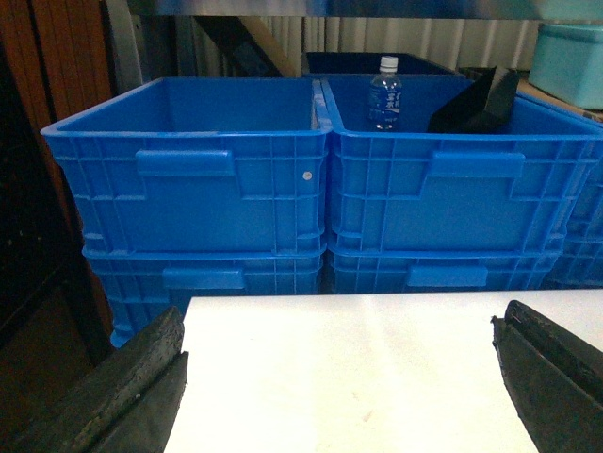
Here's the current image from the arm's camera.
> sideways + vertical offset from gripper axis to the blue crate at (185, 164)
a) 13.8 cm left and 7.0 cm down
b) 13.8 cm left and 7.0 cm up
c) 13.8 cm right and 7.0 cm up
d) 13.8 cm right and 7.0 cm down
a
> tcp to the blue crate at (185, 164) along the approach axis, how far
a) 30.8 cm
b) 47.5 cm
a
